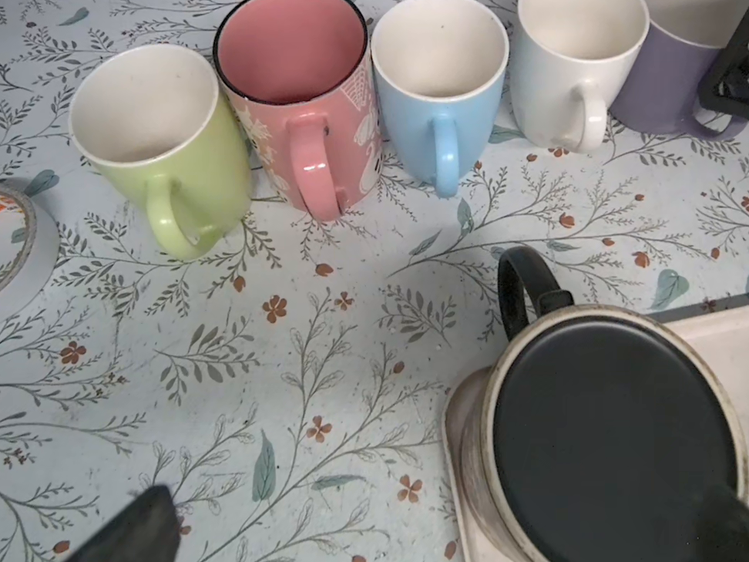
<question>Would the centre of the photo get closer to the white mug near 583,14 if the white mug near 583,14 were nudged slightly rightward? Answer in JSON.</question>
<answer>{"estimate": "no"}</answer>
<question>If I tell someone standing where the camera is to look left of the black mug near 599,441 to find the blue mug near 440,42, is that correct advice? Answer in JSON.</question>
<answer>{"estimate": "yes"}</answer>
<question>If this camera image were flipped horizontally once, which side of the white mug near 583,14 would the blue mug near 440,42 be on: left or right? Answer in JSON.</question>
<answer>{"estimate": "right"}</answer>
<question>Stretching a string straight from the camera to each, which of the black mug near 599,441 or the white mug near 583,14 needs more string? Answer in JSON.</question>
<answer>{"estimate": "the white mug"}</answer>
<question>If you spun the picture half a turn, which of the white mug near 583,14 or the black mug near 599,441 would sit higher in the frame? Answer in JSON.</question>
<answer>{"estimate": "the black mug"}</answer>
